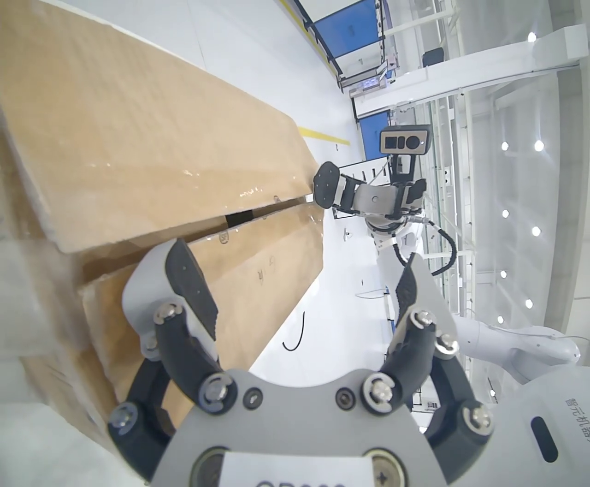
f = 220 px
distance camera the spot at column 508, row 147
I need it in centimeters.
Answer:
583.7 centimeters
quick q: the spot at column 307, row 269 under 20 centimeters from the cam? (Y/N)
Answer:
N
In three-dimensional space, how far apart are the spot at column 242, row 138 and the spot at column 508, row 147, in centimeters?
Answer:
861.5 centimeters
